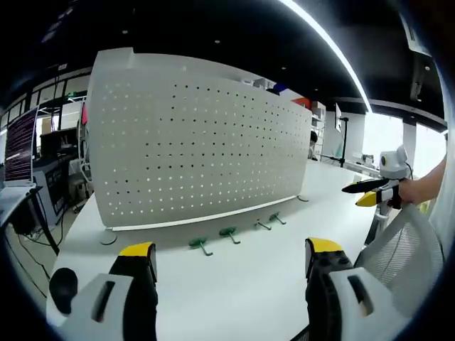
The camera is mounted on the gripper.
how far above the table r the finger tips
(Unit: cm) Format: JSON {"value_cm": 15.4}
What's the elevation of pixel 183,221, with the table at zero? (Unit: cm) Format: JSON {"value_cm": 0.0}
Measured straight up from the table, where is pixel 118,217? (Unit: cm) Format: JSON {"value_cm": 3.9}
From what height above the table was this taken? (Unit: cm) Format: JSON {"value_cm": 23.6}
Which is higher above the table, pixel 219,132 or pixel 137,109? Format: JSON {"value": "pixel 137,109"}
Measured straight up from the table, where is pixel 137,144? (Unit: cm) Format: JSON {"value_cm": 20.6}
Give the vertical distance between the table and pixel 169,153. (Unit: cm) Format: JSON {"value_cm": 18.3}
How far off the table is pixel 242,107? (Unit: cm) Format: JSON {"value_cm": 30.4}
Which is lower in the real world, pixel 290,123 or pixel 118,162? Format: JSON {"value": "pixel 118,162"}
